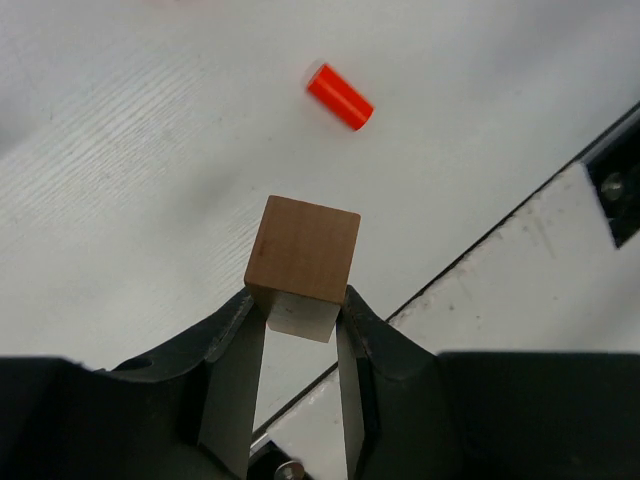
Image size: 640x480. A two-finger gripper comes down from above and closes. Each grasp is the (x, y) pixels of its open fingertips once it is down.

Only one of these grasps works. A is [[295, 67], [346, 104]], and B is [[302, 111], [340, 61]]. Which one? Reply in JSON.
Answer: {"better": "B", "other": "finger_hits_object"}

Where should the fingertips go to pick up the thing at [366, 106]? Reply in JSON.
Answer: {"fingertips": [[319, 123], [353, 76]]}

